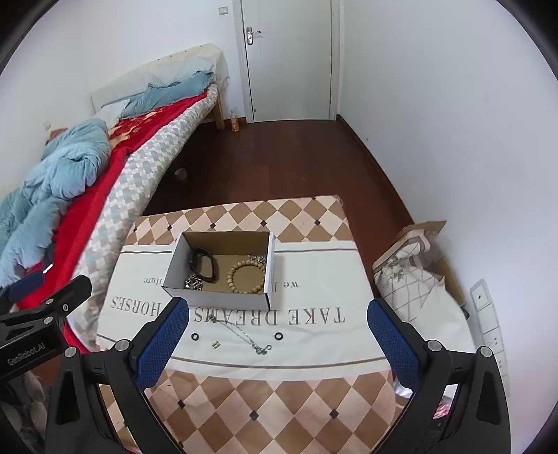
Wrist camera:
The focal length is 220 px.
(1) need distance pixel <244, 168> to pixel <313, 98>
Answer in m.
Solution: 1.15
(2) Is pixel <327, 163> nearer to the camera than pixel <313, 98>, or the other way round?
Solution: pixel <327, 163>
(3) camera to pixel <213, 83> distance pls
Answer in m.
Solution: 1.51
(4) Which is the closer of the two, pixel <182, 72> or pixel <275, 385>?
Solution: pixel <275, 385>
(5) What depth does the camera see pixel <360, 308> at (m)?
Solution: 0.35
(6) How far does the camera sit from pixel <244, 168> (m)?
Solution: 1.44
